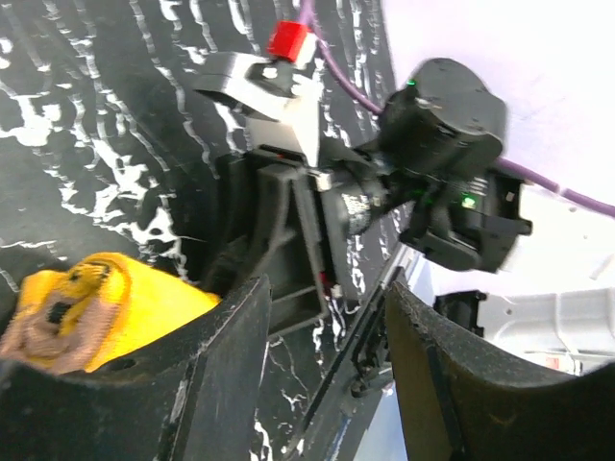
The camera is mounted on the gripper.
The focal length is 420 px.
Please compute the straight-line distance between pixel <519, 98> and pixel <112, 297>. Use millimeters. 625 mm
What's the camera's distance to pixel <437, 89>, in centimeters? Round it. 23 cm
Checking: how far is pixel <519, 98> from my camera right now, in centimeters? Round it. 60 cm
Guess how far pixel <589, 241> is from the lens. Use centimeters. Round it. 28 cm
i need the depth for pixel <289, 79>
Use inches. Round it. 9 in
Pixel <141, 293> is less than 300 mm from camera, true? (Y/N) Y
